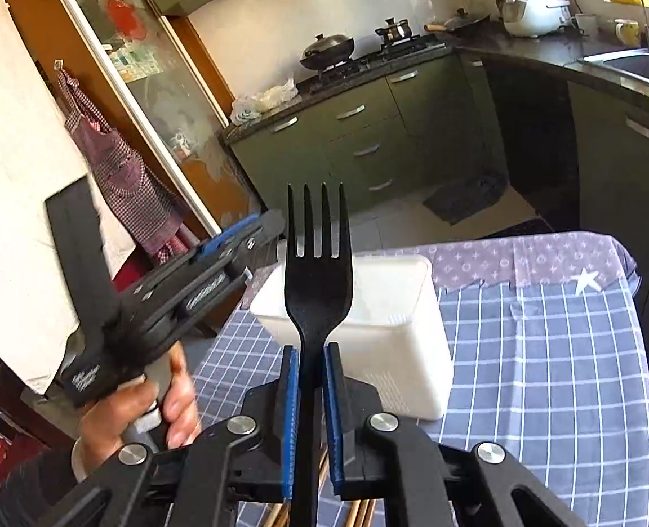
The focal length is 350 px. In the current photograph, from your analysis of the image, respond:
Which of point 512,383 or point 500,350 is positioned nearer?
point 512,383

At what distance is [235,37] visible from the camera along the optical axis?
1756mm

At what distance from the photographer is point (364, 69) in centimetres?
152.4

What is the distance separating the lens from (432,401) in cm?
26.2

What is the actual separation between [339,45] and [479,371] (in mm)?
1722

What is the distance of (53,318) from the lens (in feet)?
2.659

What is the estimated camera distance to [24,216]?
775mm

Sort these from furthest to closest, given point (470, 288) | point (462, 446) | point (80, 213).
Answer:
point (470, 288) > point (462, 446) > point (80, 213)

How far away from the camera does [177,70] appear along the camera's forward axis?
144.8cm

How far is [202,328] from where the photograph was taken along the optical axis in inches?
68.32

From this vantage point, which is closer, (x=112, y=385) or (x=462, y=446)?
(x=112, y=385)

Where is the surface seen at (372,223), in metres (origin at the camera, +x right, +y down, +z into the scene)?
(0.269, -0.224, 1.943)

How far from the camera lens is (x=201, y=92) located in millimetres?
1625

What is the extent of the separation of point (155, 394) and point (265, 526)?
0.198 metres

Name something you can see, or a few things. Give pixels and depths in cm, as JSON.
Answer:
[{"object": "holder", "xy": [397, 353], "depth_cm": 22.2}, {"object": "blue checked tablecloth", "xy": [533, 382], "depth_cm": 27.0}, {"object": "black plastic fork", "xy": [318, 263], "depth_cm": 13.5}]

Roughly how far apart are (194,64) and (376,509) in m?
2.054

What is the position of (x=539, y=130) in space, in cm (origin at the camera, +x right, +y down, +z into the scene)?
(75.9, -46.8, 98.6)

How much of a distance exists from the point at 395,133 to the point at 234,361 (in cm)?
150.2
